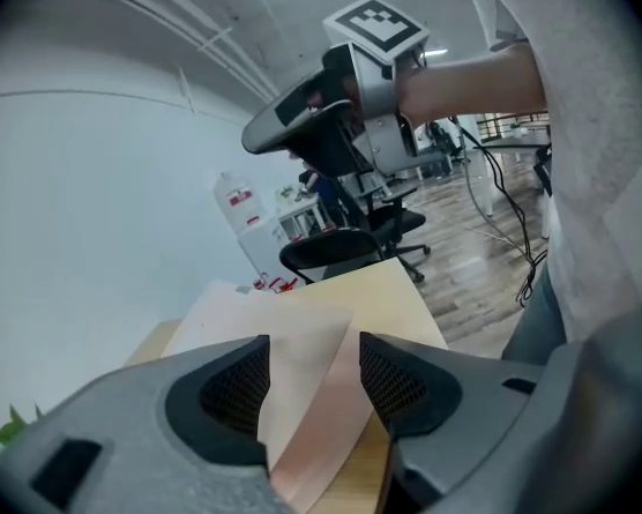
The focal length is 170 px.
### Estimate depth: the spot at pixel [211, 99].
approx. 4.5 feet

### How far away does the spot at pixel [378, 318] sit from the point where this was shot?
approx. 0.9 feet

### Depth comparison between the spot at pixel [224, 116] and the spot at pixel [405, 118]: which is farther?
the spot at pixel [224, 116]

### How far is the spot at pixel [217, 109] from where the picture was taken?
approx. 4.8 feet

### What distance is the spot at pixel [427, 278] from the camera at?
approx. 4.2 feet

